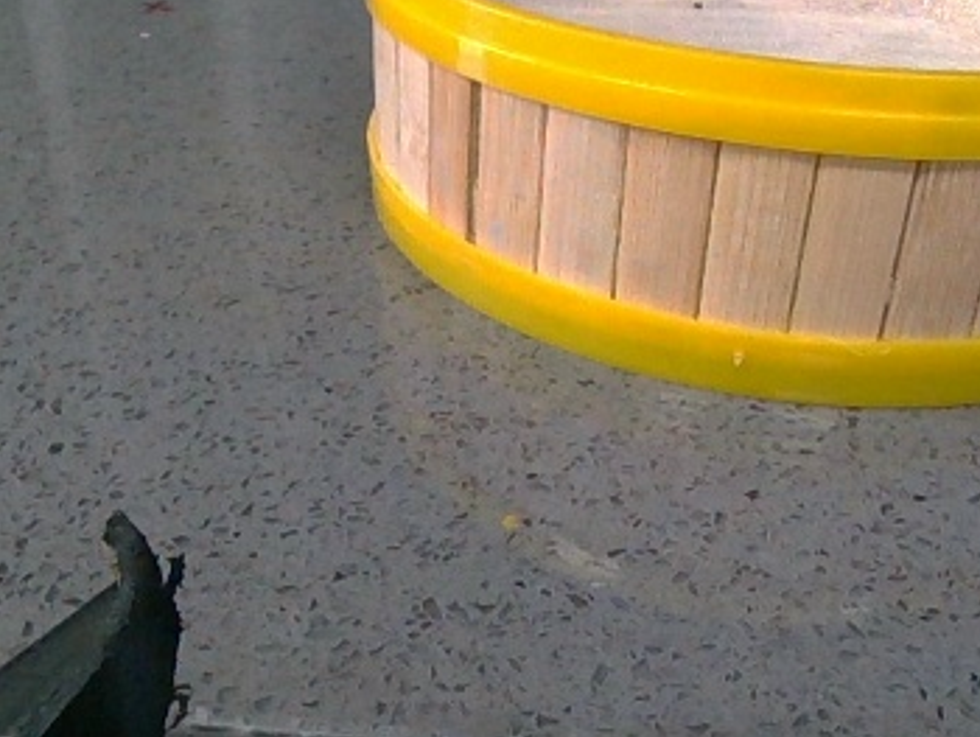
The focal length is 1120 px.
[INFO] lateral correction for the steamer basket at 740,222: Right
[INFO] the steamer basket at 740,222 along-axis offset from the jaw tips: 0.12 m
